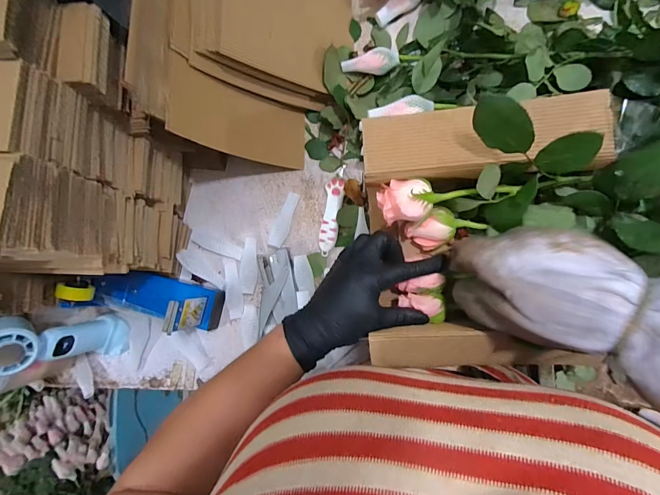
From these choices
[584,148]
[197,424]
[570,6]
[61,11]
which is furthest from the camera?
[570,6]

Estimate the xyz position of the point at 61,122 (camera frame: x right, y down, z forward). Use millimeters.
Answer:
(-267, -124, 347)

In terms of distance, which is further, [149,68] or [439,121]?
[149,68]

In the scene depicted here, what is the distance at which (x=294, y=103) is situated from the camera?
0.536m

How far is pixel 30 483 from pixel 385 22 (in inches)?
58.61

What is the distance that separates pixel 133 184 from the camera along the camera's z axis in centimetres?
46.1

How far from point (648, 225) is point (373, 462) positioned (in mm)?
304

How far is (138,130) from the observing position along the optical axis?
0.459m

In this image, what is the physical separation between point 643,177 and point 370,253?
9.08 inches

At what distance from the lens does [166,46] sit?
1.325 feet

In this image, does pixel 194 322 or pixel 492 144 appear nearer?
pixel 492 144

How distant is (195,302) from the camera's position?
494 mm

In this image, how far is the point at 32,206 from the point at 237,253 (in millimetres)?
280

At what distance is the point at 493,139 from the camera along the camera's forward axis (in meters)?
0.290

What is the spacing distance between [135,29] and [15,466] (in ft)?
4.503

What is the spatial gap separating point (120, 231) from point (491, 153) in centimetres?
42.7

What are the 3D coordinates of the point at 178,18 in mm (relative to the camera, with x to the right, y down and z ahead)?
(-178, -270, 411)

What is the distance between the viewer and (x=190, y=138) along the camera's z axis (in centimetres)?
44.3

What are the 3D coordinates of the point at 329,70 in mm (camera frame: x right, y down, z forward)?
(0, -258, 510)

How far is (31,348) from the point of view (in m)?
0.443

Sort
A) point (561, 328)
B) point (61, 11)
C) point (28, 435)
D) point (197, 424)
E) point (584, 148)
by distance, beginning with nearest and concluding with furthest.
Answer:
1. point (561, 328)
2. point (584, 148)
3. point (197, 424)
4. point (61, 11)
5. point (28, 435)

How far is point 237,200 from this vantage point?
1.880ft
